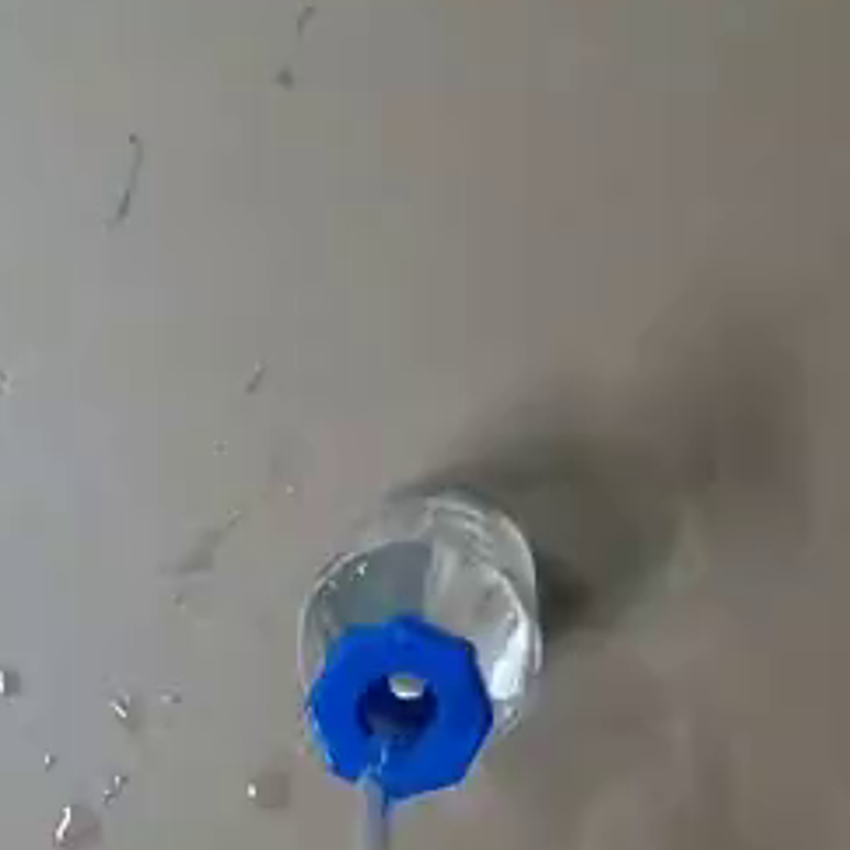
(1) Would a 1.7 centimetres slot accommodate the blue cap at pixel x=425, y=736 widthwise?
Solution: nope
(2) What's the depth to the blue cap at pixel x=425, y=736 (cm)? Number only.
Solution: 26.6
